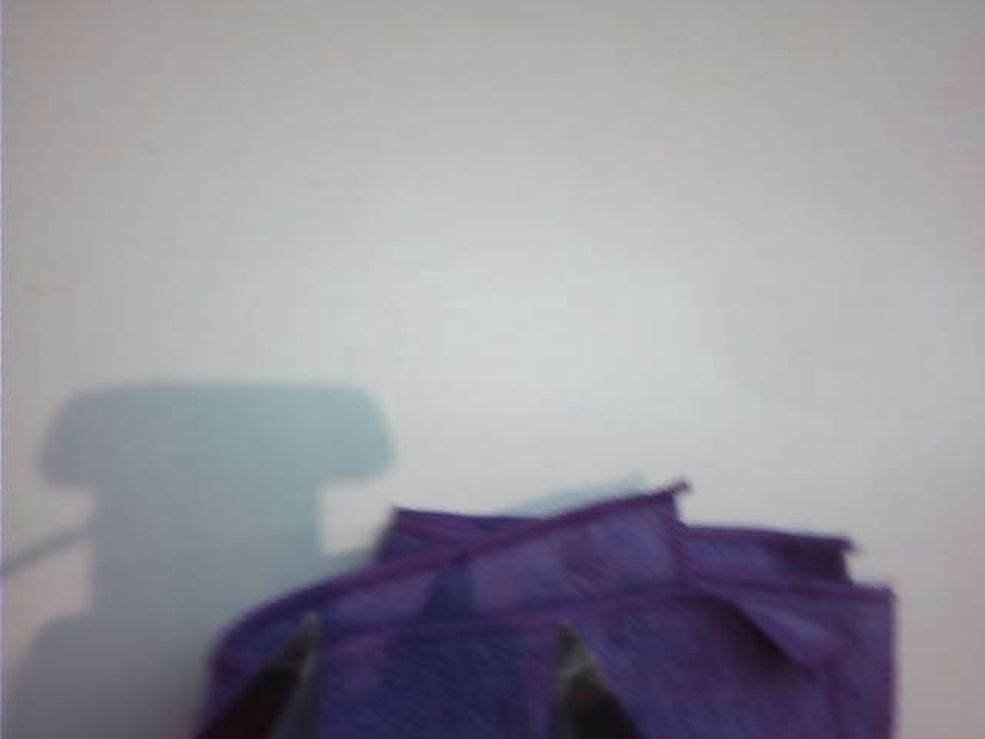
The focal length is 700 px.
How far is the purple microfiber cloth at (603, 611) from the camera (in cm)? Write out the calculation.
Physical size ≈ 17.1 cm
Edges: (254, 611), (891, 611)
Size in pixels = 891 - 254 = 637 px
Distance from the camera = focal length * physical size / size in pixels = 700 * 17.1 / 637 = 18.8 cm
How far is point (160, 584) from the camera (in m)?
0.170
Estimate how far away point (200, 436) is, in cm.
18.3
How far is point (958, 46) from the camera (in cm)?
29.8
